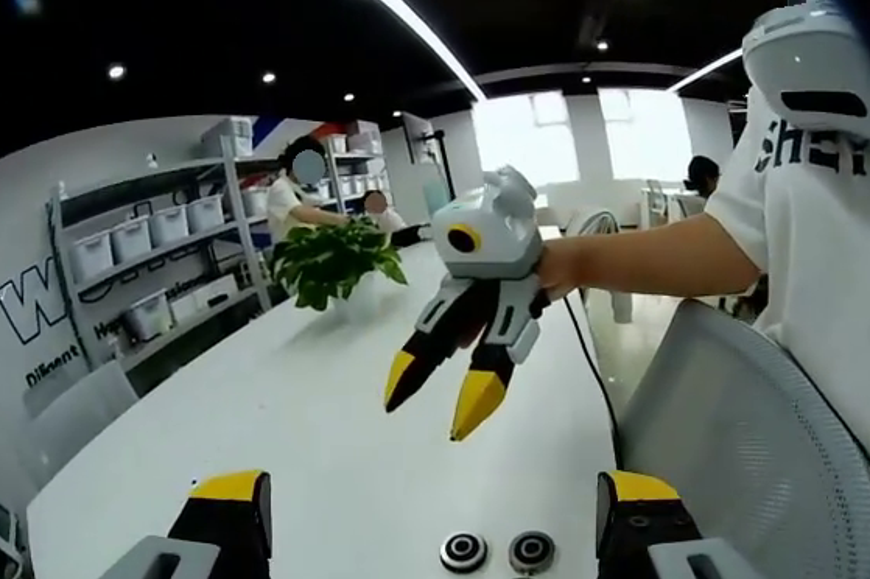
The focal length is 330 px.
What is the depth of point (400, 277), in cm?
82.4
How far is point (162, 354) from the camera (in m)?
1.821
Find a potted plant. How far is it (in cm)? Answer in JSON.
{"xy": [330, 262], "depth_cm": 81.6}
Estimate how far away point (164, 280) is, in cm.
189.1
